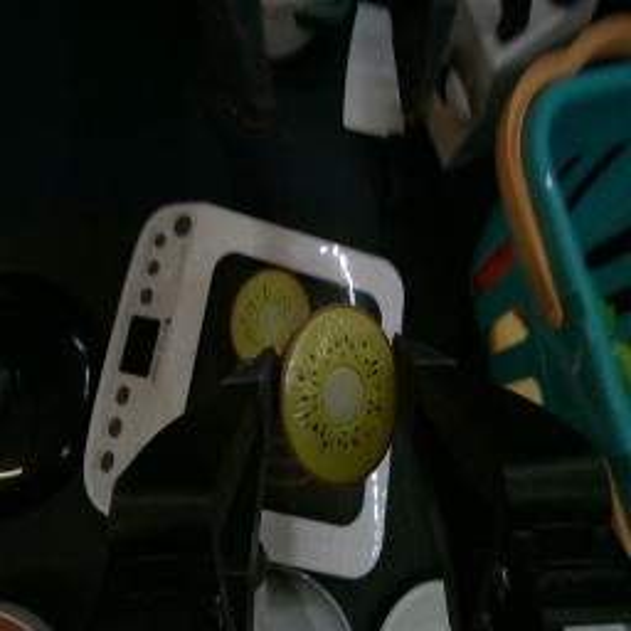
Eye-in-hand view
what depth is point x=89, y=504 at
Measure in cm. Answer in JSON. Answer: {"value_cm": 22.6}
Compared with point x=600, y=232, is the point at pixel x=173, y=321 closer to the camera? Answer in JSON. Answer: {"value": true}
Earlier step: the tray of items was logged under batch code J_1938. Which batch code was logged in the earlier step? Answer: J_1938
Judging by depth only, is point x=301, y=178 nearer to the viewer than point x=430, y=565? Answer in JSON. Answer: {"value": false}
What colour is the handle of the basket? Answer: Orange-tan
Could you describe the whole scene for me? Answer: In a dimly lit setting, a black two-fingered gripper holds a round toy kiwi slice over a white-framed device with buttons and a small dark display, and a second slice rests on the device. A teal basket with an orange-tan handle stands on the right with colourful items inside. Other items, including a shiny black round object on the left and pale round objects at the bottom, sit around the dark surface.
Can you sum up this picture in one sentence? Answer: A black gripper holds a toy kiwi slice above a white device with a dark top, where another kiwi slice is lying.
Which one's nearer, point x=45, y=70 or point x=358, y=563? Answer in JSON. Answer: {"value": "point x=358, y=563"}
